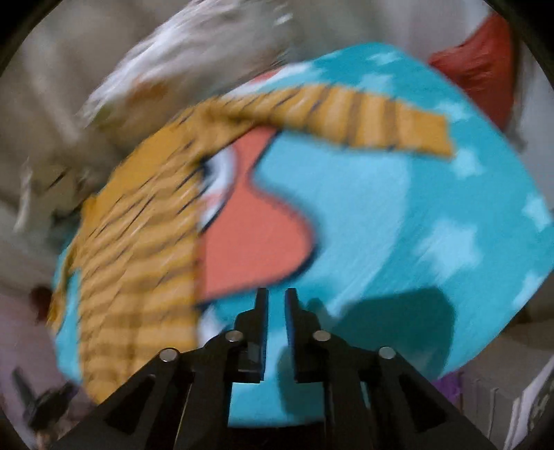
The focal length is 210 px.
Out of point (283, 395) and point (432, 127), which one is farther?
point (432, 127)

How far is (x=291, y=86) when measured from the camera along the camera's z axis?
10.82 inches

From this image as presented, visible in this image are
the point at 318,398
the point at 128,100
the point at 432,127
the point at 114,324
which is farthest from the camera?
the point at 128,100

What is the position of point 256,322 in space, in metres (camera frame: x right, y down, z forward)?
(-0.008, 0.039, 0.092)

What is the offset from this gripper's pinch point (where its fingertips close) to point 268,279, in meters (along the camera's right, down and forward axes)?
(-0.006, -0.001, 0.050)

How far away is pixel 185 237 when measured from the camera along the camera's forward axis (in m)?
0.232

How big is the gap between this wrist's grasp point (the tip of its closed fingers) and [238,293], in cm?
6.7

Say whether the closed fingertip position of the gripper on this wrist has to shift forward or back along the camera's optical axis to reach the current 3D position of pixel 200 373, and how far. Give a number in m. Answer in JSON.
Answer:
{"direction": "back", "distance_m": 0.072}

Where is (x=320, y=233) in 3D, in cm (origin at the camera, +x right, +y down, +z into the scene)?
(3.9, -0.3, 17.8)

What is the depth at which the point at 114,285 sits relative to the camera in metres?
0.257

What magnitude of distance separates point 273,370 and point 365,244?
4.89 inches

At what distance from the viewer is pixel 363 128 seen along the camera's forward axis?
191 mm

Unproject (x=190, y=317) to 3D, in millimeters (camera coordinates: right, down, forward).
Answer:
(-83, 80, 191)

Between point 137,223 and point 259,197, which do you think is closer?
point 259,197

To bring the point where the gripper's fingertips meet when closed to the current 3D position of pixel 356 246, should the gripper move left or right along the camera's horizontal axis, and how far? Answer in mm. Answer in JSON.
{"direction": "right", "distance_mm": 65}

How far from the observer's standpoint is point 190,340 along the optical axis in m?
0.181

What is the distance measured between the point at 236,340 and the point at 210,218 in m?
0.180

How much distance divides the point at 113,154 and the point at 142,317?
52.2 centimetres

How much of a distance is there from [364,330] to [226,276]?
131 millimetres

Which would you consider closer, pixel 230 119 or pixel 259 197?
pixel 259 197

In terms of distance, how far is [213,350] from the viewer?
69 millimetres

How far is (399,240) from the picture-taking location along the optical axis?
0.485 feet

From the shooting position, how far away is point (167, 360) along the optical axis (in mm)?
60

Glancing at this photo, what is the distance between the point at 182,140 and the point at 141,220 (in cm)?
14.3

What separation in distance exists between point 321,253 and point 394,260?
60mm

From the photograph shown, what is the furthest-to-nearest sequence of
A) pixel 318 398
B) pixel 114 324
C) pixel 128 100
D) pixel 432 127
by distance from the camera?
pixel 128 100 → pixel 114 324 → pixel 432 127 → pixel 318 398

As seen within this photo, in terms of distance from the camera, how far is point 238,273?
193 millimetres
